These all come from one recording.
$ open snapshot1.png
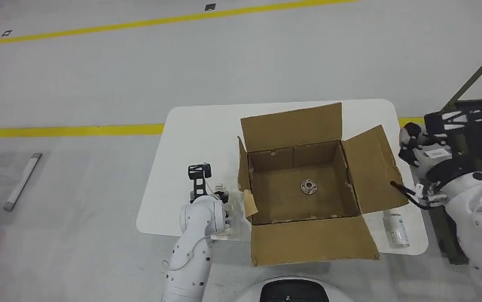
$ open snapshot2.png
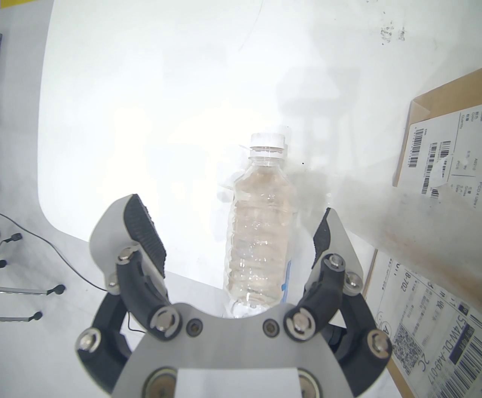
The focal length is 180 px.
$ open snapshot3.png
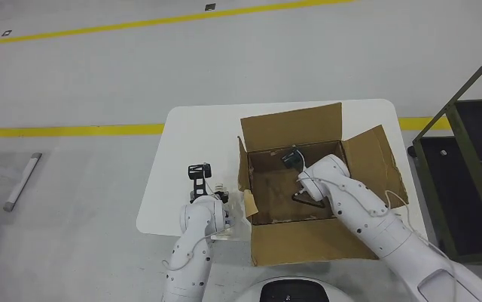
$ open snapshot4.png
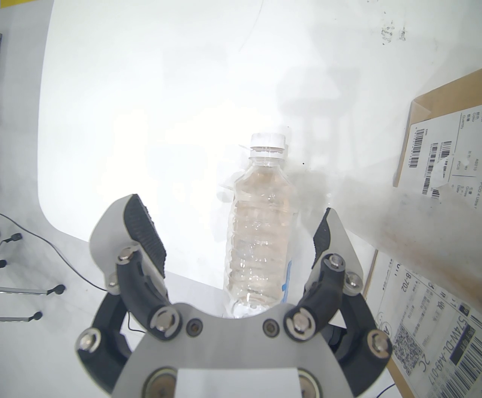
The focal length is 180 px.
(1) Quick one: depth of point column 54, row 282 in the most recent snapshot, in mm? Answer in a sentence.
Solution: It's roughly 1154 mm from the lens.
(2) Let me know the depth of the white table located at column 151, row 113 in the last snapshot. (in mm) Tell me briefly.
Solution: 203 mm or so.
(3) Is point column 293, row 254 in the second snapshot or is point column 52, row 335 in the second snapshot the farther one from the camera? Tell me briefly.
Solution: Looks like point column 52, row 335 in the second snapshot.
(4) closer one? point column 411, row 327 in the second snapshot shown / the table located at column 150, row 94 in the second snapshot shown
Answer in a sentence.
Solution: Point column 411, row 327 in the second snapshot shown is closest.
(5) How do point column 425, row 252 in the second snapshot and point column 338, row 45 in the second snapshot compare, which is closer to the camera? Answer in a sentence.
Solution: Point column 425, row 252 in the second snapshot is the nearer one.
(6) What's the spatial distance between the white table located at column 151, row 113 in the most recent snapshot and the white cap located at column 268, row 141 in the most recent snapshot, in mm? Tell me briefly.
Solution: approx 144 mm
